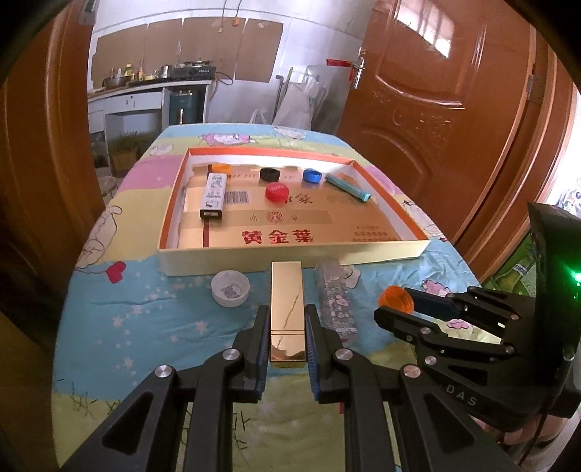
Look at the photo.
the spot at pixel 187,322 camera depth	14.8 centimeters
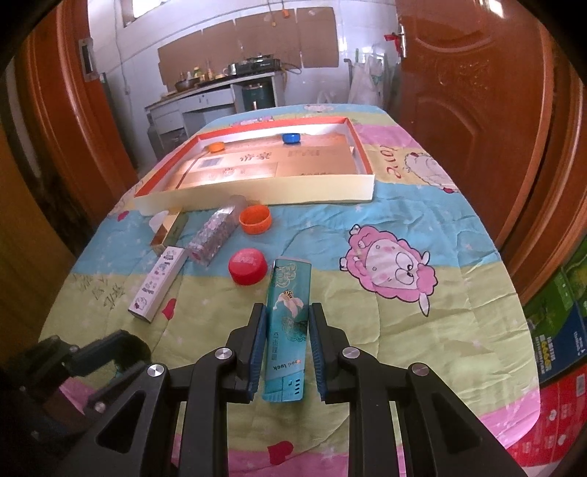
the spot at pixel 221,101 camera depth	144.0 centimeters
